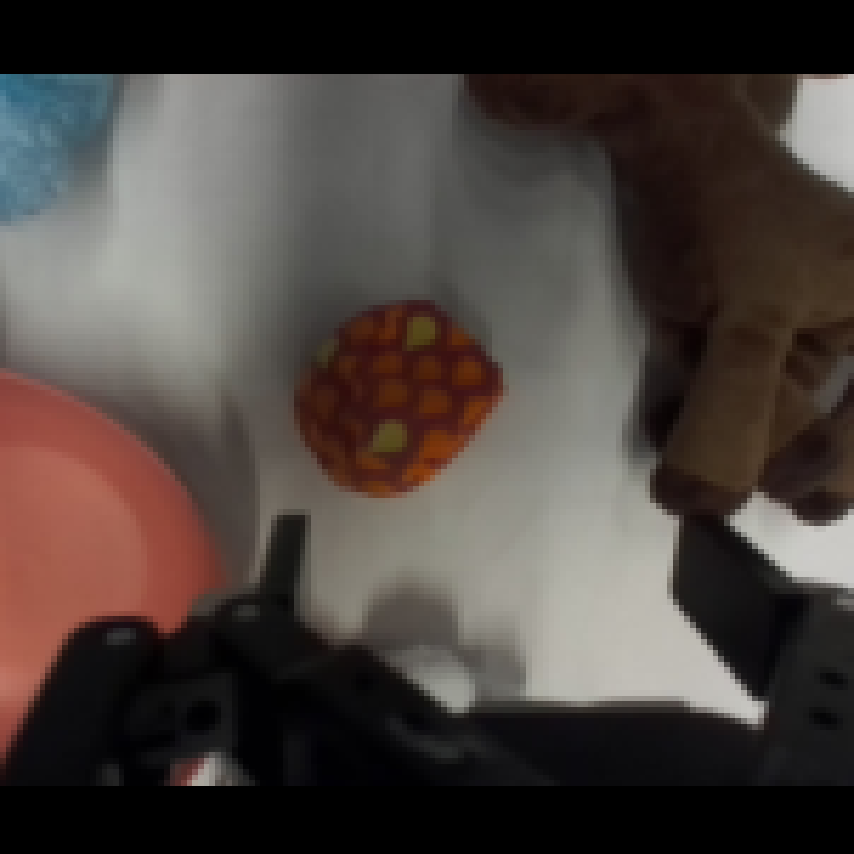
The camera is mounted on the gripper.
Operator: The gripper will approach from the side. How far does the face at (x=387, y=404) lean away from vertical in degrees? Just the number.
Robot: 56
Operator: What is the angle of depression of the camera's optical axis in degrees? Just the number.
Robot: 76
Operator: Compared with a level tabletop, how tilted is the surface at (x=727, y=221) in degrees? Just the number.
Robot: 33
